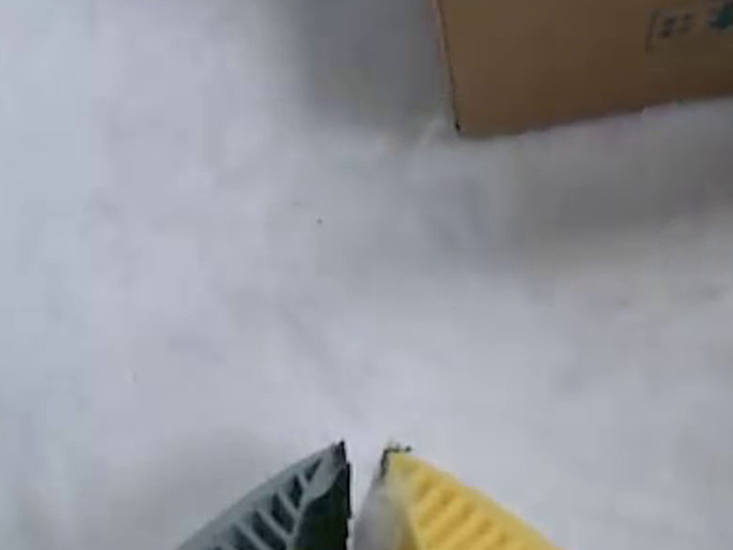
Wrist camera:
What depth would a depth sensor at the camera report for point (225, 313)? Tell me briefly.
Looks like 7.6 in.
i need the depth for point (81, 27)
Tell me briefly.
I'd say 9.1 in.
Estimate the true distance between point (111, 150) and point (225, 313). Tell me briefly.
About 2.2 in.
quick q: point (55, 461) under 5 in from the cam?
No
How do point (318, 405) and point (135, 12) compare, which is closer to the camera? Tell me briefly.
It's point (318, 405).
